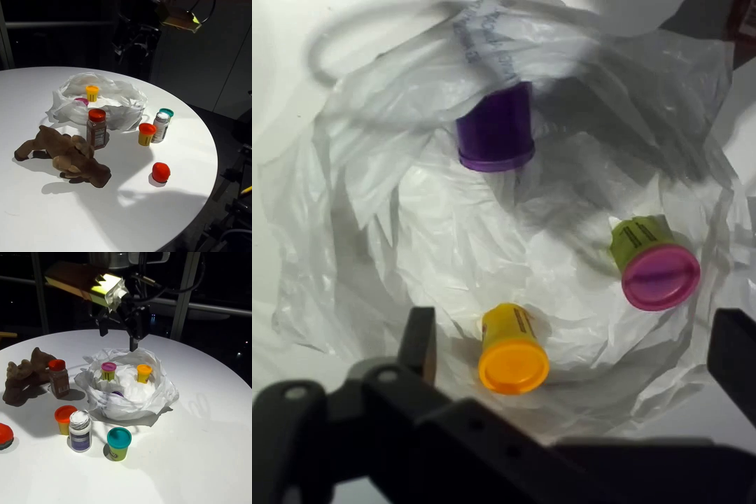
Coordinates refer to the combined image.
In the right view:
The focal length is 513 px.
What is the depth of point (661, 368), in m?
0.404
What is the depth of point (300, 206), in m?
0.259
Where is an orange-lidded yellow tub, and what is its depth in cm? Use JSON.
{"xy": [512, 346], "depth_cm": 36.0}
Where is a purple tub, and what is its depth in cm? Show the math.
Location: (495, 129)
Edge pixels: (456, 128), (531, 126)
Span in the image = √((531 − 456)² + (128 − 126)²) = 75 px
Actual span ≈ 4.3 cm
Depth = focal length × actual span ÷ span in the image = 513 × 4.3 ÷ 75 = 29.4 cm
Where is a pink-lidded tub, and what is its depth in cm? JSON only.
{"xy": [653, 263], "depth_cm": 33.3}
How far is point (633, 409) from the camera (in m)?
0.378
